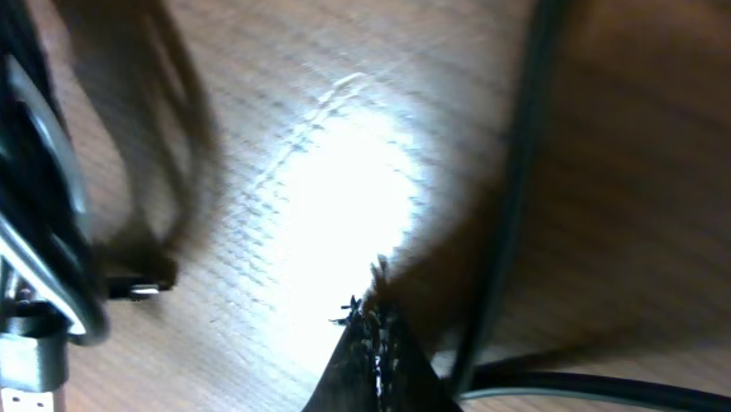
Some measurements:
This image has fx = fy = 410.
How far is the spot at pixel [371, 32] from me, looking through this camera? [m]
That's 0.071 m.

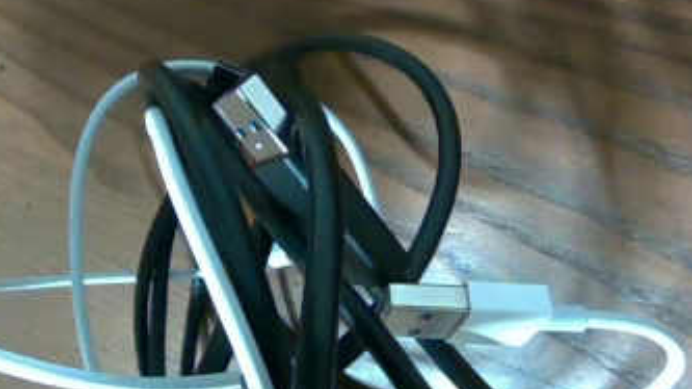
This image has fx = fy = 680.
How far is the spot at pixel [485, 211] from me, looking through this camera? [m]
That's 0.171 m.

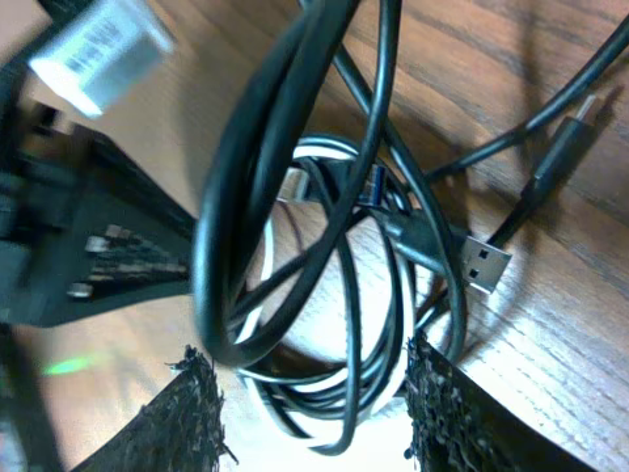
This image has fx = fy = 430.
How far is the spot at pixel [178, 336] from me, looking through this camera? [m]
That's 0.256 m.

